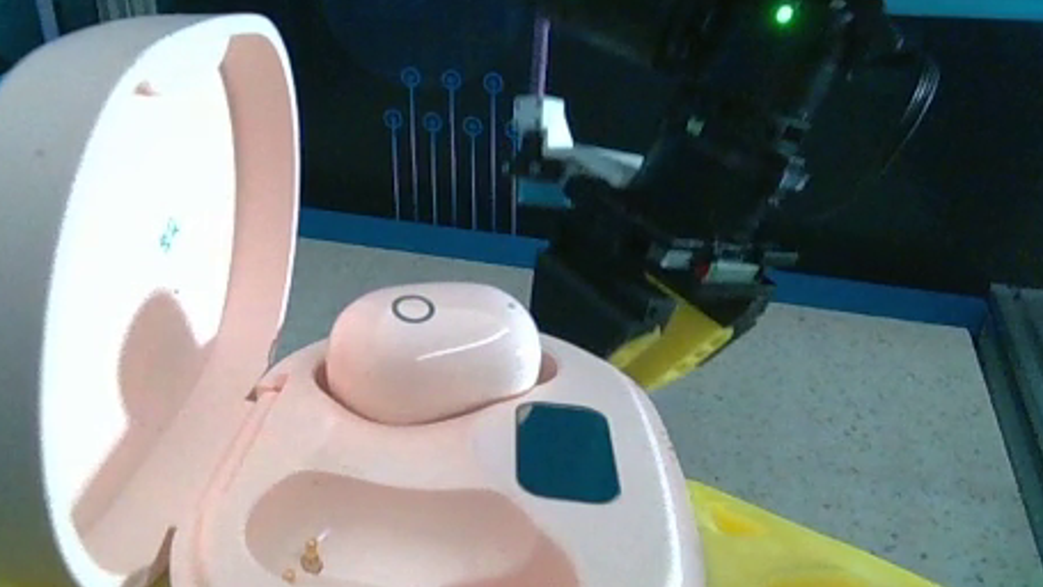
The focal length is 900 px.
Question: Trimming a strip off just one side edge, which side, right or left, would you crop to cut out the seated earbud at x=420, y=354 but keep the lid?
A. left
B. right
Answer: B

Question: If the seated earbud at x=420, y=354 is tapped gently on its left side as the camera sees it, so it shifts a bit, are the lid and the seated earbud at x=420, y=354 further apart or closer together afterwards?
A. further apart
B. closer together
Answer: A

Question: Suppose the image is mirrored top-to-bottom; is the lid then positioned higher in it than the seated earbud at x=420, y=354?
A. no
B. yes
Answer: A

